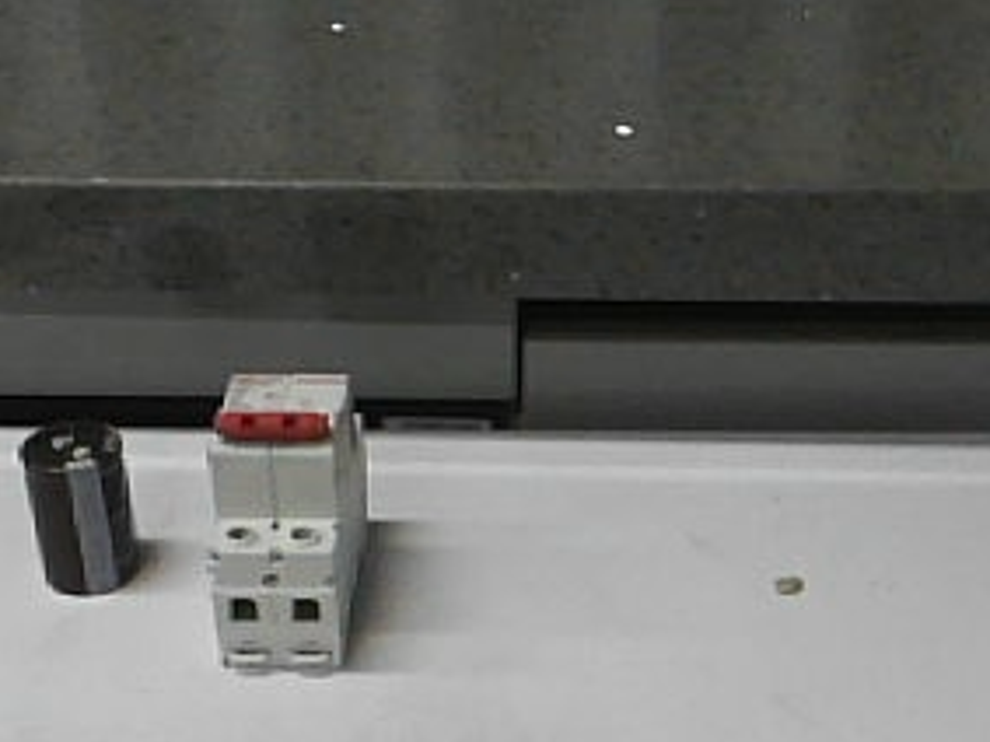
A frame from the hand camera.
**Question:** how long is the thing, the dark cylinder
Tell me briefly.
**Answer:** Looks like 5.0 cm.

**Question:** How broad is the dark cylinder? Tell me briefly.
**Answer:** 2.8 cm wide.

**Question:** In this picture, how far from the camera is the dark cylinder? Tell me briefly.
**Answer:** About 50.1 cm from the camera.

